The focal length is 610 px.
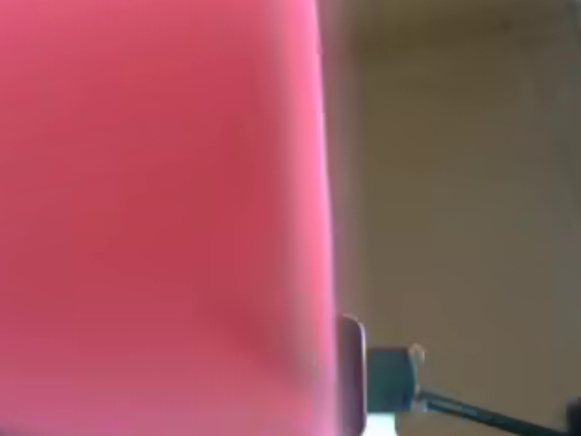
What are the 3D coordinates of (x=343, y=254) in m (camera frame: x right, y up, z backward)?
(0.072, -0.049, -0.818)

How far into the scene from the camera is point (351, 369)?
0.203 meters

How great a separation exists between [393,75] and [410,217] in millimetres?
211

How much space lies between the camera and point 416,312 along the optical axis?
790 mm

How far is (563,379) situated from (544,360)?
0.032 m

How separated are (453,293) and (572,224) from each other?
18.3cm

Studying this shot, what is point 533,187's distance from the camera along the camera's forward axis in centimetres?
80.2

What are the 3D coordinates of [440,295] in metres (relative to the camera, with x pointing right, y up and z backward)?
(0.198, -0.102, -0.790)

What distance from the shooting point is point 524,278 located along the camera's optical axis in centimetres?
78.0

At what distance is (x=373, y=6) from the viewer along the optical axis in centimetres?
78.5

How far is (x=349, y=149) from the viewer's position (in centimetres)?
85.0

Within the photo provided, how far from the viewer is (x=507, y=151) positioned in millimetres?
818

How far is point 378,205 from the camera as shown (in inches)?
32.53

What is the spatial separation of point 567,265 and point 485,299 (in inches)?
4.56

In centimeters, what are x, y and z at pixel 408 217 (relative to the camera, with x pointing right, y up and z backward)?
(16.1, 0.1, -81.7)

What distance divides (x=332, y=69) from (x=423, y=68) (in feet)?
0.433

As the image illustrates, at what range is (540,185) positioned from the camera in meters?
0.801

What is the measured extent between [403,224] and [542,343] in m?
0.235
